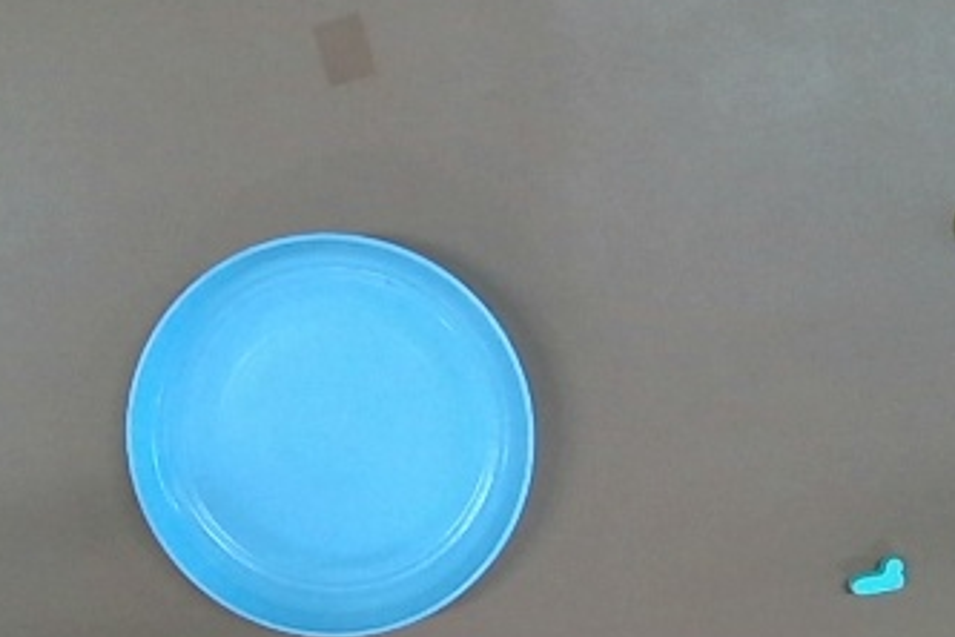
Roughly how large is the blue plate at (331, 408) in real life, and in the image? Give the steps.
Real size: about 19.5 cm
Opposite edges: (127, 434), (531, 434)
Apparent size = 531 - 127 = 404 px
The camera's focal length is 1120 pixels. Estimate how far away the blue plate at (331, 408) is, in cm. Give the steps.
Depth = focal length * real size / apparent size = 1120 * 19.5 / 404 = 54.1 cm
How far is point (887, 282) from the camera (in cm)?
53.3
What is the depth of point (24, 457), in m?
0.57
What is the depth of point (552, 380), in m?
0.55
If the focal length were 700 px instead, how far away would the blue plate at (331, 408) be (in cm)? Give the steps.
Depth = focal length * real size / apparent size = 700 * 19.5 / 404 = 33.8 cm
